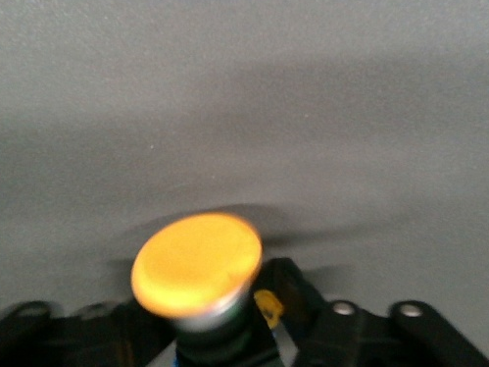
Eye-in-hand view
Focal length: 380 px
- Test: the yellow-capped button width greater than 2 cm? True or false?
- True
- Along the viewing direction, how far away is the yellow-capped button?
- 11.9 cm
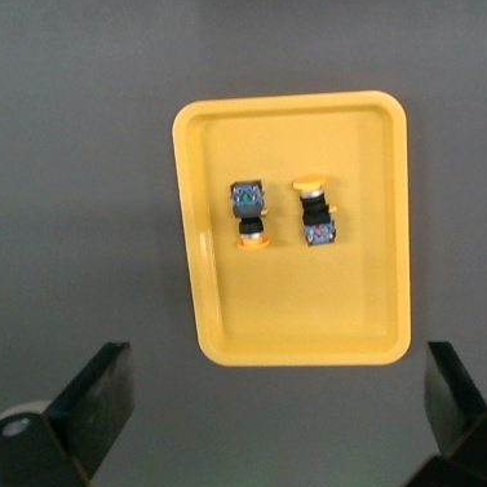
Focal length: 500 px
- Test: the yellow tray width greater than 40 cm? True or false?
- False
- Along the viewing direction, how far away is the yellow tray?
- 64.4 cm
